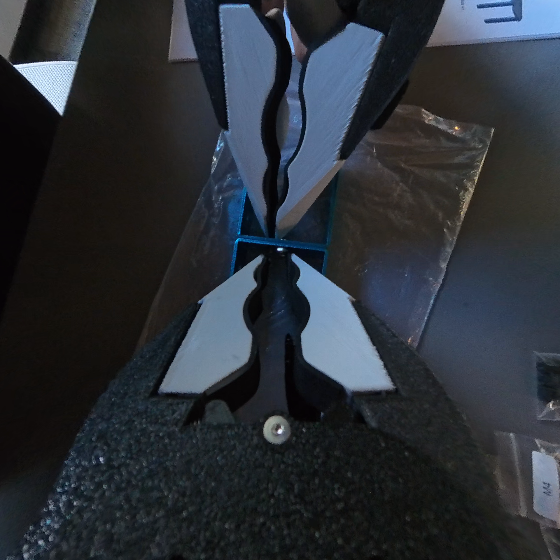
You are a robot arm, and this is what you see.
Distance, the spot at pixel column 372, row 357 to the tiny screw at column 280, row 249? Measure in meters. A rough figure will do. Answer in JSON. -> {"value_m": 0.09}
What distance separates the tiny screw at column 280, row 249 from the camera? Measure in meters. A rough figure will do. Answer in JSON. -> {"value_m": 0.14}
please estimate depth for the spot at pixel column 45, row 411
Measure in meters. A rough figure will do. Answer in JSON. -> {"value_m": 0.17}
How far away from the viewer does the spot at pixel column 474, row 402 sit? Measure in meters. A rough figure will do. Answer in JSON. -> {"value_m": 0.14}
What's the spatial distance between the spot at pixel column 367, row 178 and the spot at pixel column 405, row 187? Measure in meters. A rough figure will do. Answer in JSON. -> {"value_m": 0.03}
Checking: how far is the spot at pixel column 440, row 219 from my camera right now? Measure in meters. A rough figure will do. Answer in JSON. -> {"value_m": 0.16}
